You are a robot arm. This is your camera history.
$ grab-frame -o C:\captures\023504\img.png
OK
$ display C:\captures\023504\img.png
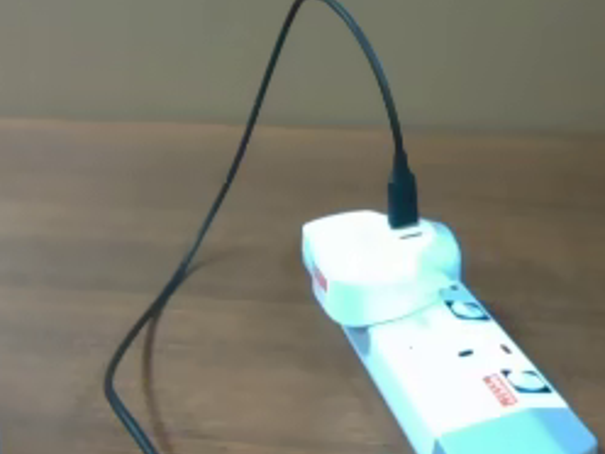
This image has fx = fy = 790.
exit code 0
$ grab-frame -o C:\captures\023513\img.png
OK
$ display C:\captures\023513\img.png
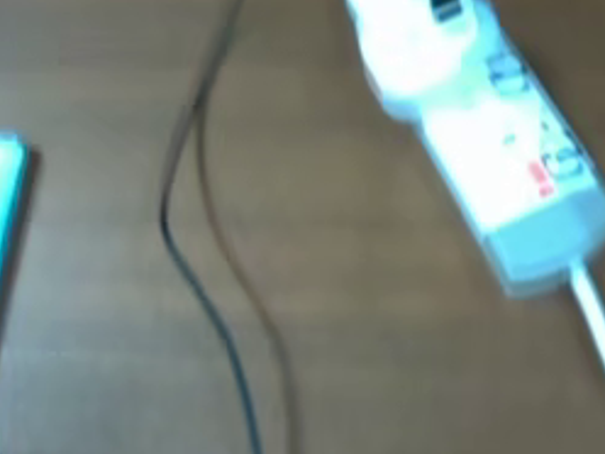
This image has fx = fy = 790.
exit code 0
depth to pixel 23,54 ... 49.6 cm
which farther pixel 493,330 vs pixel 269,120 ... pixel 269,120
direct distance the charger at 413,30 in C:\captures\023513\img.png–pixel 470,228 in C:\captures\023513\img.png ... 10.5 cm
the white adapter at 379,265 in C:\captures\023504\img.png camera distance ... 37.0 cm
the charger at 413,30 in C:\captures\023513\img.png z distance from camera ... 38.6 cm
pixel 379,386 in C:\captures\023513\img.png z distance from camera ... 38.0 cm
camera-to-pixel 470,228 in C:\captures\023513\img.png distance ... 40.3 cm
